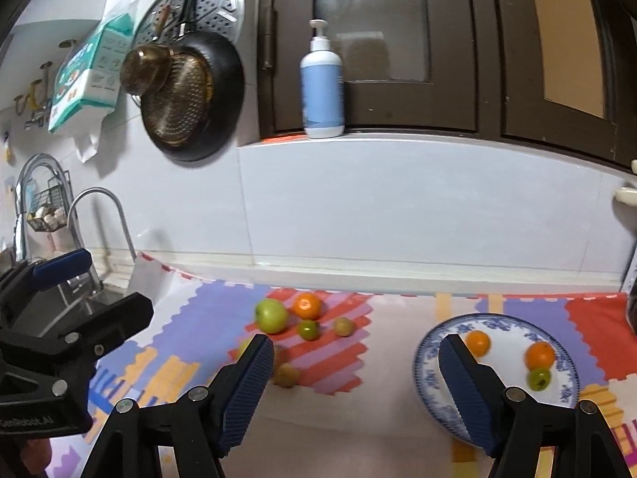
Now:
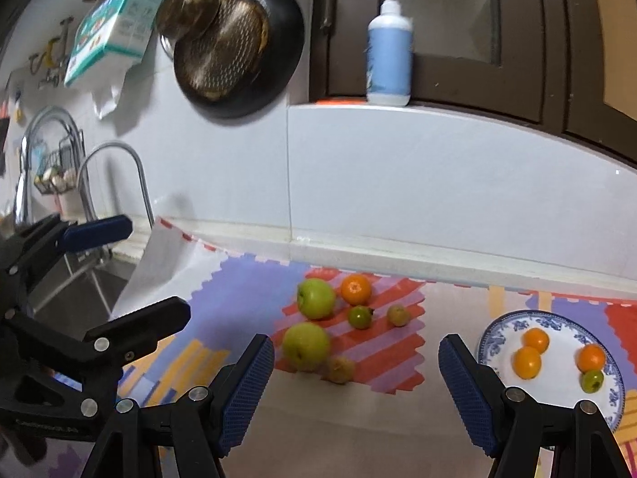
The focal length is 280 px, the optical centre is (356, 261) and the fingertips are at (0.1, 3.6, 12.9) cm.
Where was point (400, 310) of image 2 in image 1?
[343, 322]
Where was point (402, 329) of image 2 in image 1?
[347, 338]
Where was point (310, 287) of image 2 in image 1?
[264, 306]
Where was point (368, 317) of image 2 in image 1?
[315, 330]
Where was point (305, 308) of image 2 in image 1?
[261, 324]
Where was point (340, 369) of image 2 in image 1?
[285, 374]
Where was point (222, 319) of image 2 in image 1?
[195, 338]
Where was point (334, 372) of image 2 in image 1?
[280, 376]
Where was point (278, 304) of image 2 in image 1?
[242, 322]
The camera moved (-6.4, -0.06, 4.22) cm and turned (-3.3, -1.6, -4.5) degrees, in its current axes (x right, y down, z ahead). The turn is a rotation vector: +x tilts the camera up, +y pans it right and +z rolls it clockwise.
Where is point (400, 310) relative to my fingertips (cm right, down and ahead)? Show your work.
Match in image 1: (343, 322)
Lens distortion: small
Without the rotation = (343, 322) rotated by (3.3, 1.6, 4.5) degrees = (347, 304)
Disparity in x = 347 - 400 = -53 px
Pixels from centre = 347 - 356 = -9 px
Depth = (focal length × move right - pixels from centre × move ahead) / disparity = (280 × (-6.4) - (-9) × 4.22) / (-53) = (-1792 - (-37.98)) / (-53) = -1754.02 / (-53) = 33.1 cm
Right of the camera ≈ 5.3 cm
Down from the camera ≈ 5.9 cm
From the fingertips = (right, down, depth) - fingertips = (5.3, 5.9, 33.1) - (0.1, 3.6, 12.9) = (5.2, 2.3, 20.2) cm
Is that point where the fingertips would close? no
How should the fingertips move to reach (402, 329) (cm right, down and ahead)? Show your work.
Match in image 1: (347, 338)
Lens distortion: small
Without the rotation = (347, 338) rotated by (3.3, 1.6, 4.5) degrees = (350, 320)
Disparity in x = 350 - 402 = -52 px
Pixels from centre = 350 - 356 = -6 px
Depth = (focal length × move right - pixels from centre × move ahead) / disparity = (280 × (-6.4) - (-6) × 4.22) / (-52) = (-1792 - (-25.32)) / (-52) = -1766.68 / (-52) = 34.0 cm
Right of the camera ≈ 5.7 cm
Down from the camera ≈ 8.6 cm
From the fingertips = (right, down, depth) - fingertips = (5.7, 8.6, 34.0) - (0.1, 3.6, 12.9) = (5.6, 5.0, 21.1) cm
Is that point where the fingertips would close? no
